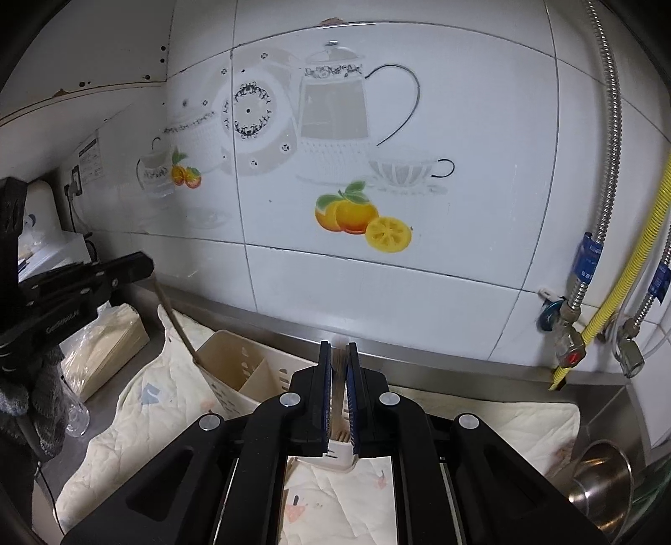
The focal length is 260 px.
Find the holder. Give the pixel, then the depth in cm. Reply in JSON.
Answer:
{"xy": [235, 365], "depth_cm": 30.8}

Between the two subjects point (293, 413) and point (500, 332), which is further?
point (500, 332)

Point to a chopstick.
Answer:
[338,390]

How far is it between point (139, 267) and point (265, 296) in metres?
0.202

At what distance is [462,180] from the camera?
0.640 feet

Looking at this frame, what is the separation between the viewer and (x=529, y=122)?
142 millimetres

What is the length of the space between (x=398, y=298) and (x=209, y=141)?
292mm

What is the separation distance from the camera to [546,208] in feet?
0.572

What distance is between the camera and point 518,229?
0.197m

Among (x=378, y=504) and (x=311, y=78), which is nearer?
(x=311, y=78)

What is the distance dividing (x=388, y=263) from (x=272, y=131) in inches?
7.19

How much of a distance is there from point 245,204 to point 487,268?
27.5 cm

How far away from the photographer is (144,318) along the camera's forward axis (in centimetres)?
48.3

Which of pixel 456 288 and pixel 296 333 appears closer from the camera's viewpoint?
pixel 456 288

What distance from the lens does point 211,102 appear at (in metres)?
0.218

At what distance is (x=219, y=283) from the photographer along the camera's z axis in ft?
1.206

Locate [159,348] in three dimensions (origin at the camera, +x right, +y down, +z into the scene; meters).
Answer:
(-0.369, 0.134, 0.441)

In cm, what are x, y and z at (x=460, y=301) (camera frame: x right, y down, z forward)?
(13.6, 1.8, 25.7)

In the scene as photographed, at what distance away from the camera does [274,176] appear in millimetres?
250
